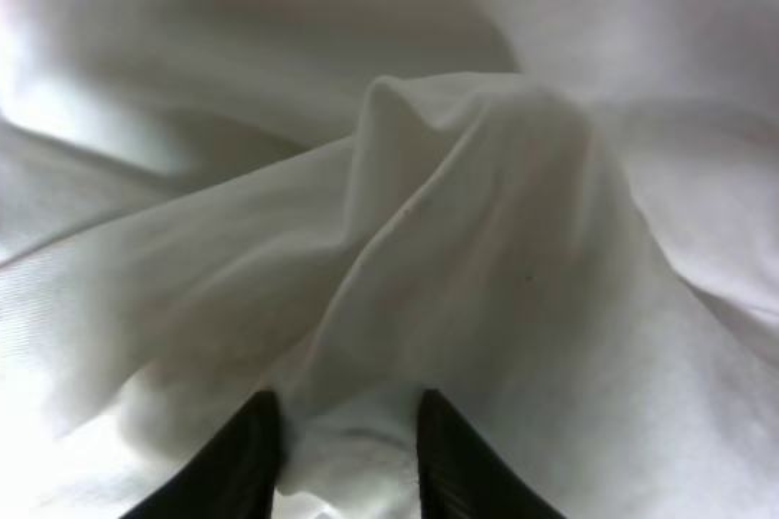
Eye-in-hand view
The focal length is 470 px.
Along the direction of approach, how far does the cloth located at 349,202 lie ahead of the tips in m?
Close to 0.036 metres.
Aligning with the cloth. Lateral correction? Vertical correction in m?
0.000 metres to the right and 0.036 metres up to line up with the cloth.
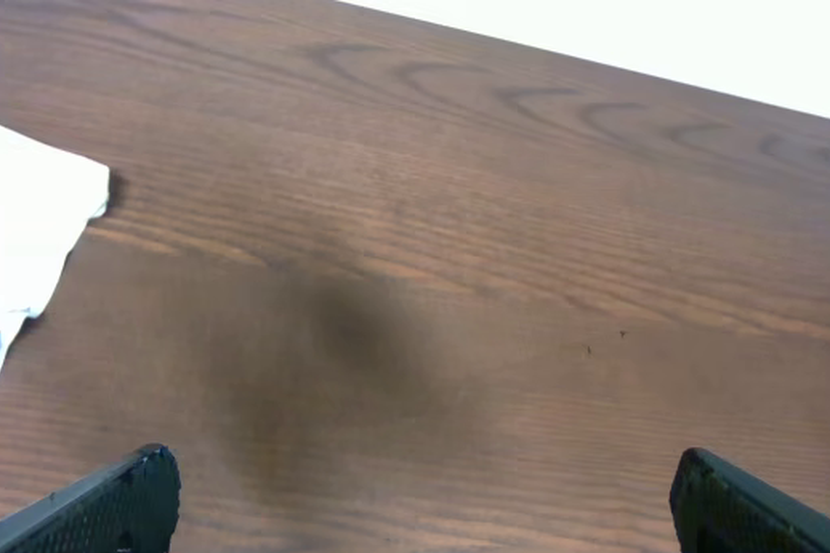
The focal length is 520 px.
Along the direction of approach, how far does the cloth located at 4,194 lie ahead of the tips in m?
Close to 0.247 metres.
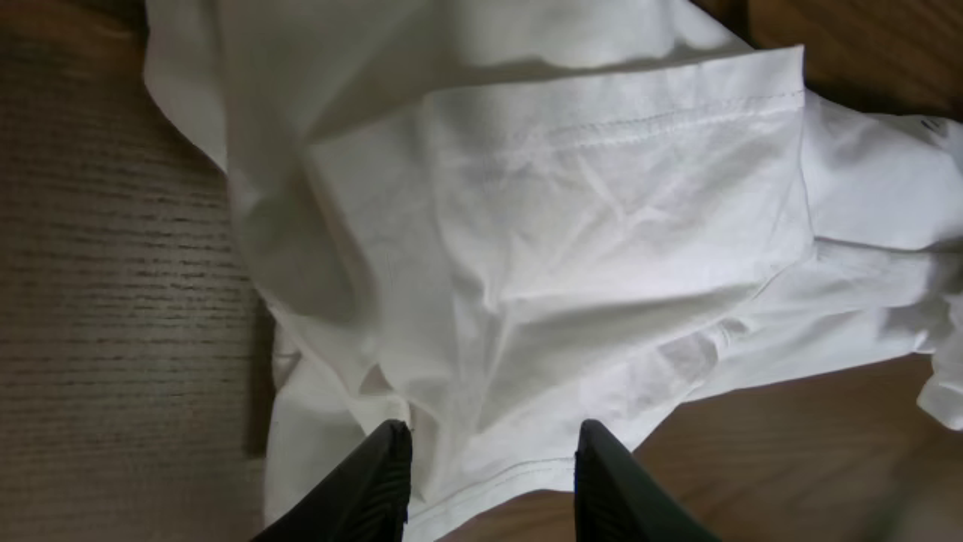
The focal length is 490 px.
Along the direction of approach, how far does the cloth located at 577,228 lie ahead of the tips in m?
Close to 0.086 metres.
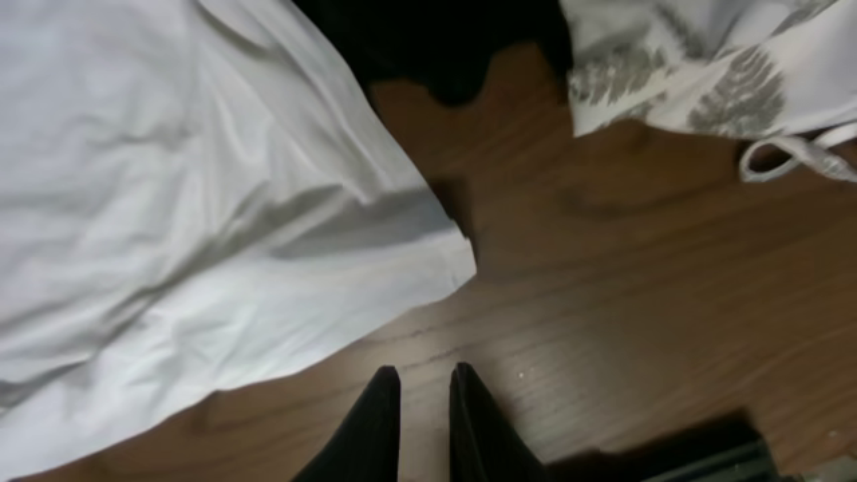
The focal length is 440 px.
Along the direction of approach, how far does the cloth located at 230,232 lie ahead of the tips in m?
Close to 0.185 metres.
